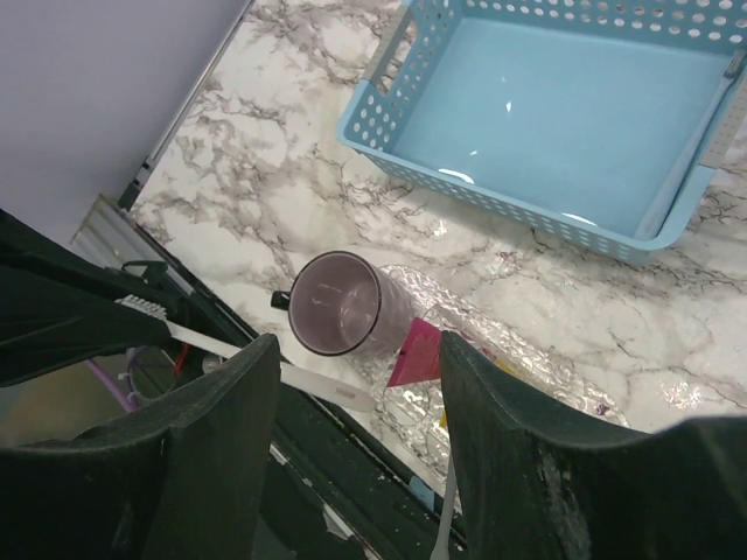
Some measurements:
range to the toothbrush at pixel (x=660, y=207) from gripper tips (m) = 0.334
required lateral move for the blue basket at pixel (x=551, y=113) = right
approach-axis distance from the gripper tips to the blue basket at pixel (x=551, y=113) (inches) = 12.4
